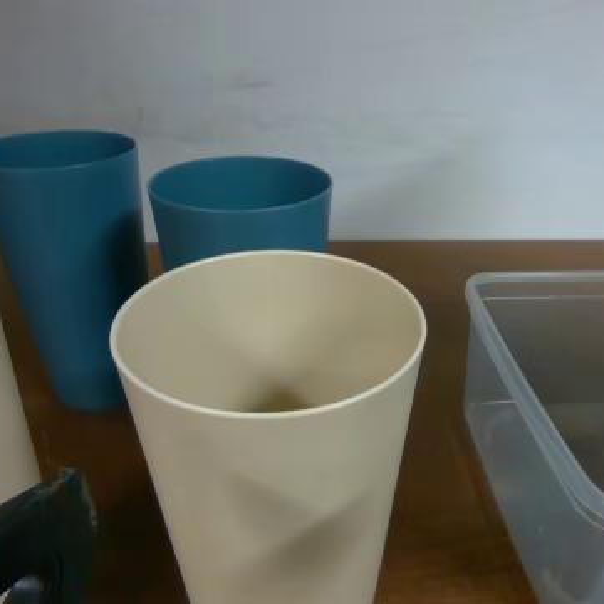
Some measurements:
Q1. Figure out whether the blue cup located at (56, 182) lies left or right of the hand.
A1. Aligning the TCP with the blue cup located at (56, 182) requires a shift to the left.

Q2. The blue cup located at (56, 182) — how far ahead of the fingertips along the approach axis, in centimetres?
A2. Along the gripper's pointing direction, the blue cup located at (56, 182) lies ahead of the fingertips by 20.7 centimetres.

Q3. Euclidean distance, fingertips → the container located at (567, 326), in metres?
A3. Straight-line range from the fingertips to the container located at (567, 326): 0.297 metres.

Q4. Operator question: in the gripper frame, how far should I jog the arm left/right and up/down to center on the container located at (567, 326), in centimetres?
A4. Aligning the claw with the container located at (567, 326) in gripper coordinates takes 13.5 centimetres to the right and 9.9 centimetres down.

